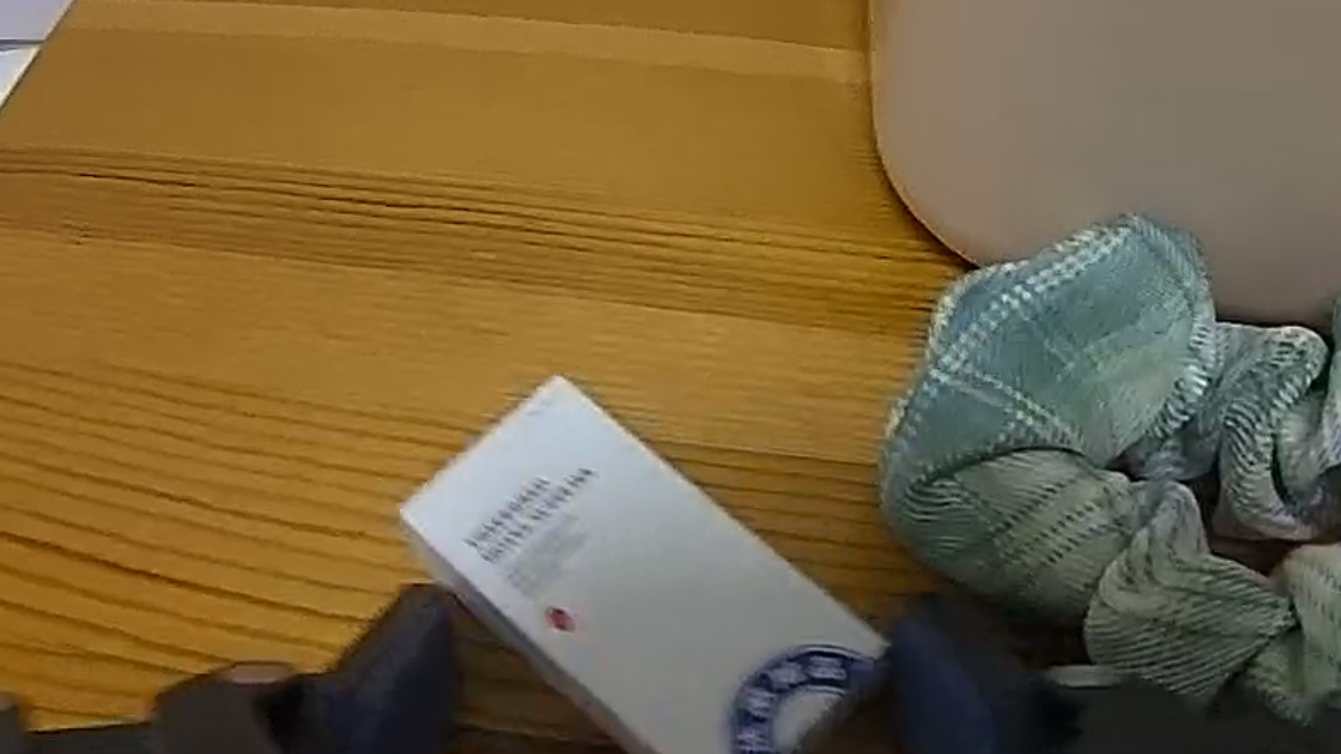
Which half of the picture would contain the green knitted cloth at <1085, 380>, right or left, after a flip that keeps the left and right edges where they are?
Right

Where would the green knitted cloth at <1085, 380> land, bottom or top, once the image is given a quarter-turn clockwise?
Bottom

